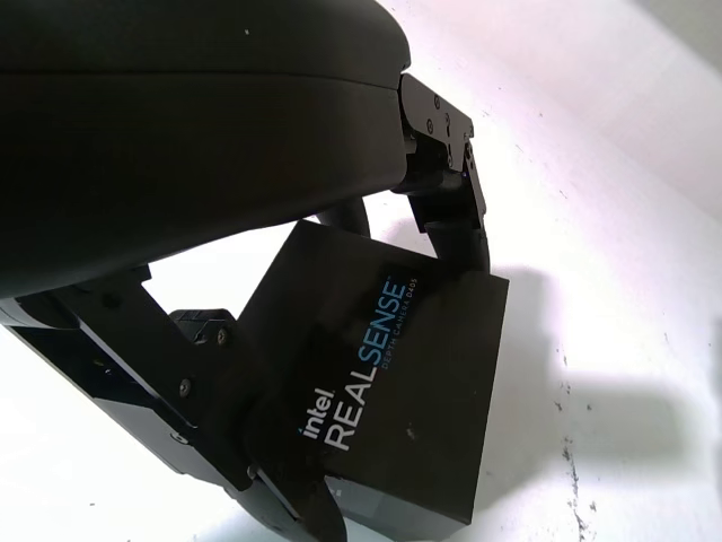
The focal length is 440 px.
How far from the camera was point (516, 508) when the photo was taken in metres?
0.238

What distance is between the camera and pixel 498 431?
0.259 metres

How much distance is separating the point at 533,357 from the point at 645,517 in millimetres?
118

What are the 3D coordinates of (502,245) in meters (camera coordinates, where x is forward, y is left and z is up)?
(0.357, -0.115, 0.018)

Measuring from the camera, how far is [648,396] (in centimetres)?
34.6

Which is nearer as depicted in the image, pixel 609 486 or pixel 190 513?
pixel 190 513

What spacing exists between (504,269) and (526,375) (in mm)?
85

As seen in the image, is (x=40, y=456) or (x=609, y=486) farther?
(x=609, y=486)

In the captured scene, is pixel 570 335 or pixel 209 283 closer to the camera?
pixel 209 283

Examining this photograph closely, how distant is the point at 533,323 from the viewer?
32.4 cm

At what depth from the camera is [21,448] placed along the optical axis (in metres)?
0.153

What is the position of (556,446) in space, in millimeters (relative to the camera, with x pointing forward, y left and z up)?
(275, -123, -112)

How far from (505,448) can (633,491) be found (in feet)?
0.346

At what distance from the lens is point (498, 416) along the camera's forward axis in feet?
0.871

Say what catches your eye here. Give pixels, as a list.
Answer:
- box (395,395)

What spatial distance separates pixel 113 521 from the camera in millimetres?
152

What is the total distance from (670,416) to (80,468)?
39.6cm

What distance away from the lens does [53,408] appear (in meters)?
0.162
